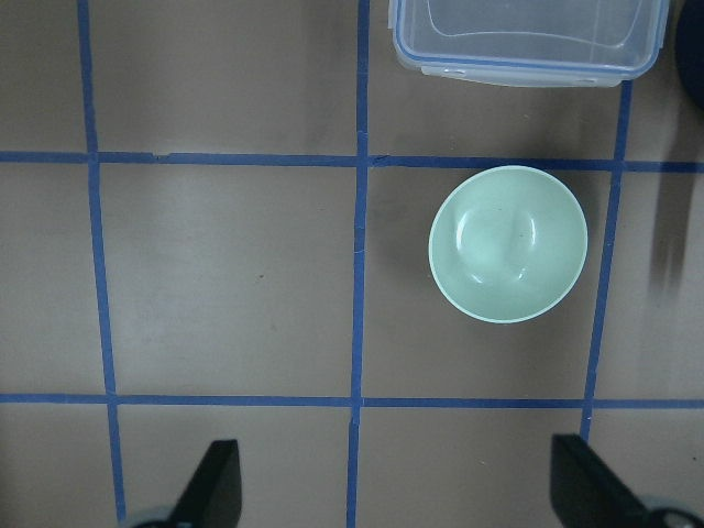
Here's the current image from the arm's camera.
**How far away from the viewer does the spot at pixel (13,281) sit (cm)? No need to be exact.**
approx. 48 centimetres

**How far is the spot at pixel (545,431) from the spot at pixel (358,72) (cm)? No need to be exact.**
approx. 40 centimetres

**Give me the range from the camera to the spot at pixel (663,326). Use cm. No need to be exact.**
approx. 50 centimetres

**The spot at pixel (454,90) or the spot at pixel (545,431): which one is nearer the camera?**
the spot at pixel (454,90)

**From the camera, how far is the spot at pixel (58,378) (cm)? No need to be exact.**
approx. 50 centimetres

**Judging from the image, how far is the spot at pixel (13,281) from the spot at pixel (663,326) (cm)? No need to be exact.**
approx. 63 centimetres

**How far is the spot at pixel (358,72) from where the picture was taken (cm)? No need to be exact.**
approx. 45 centimetres

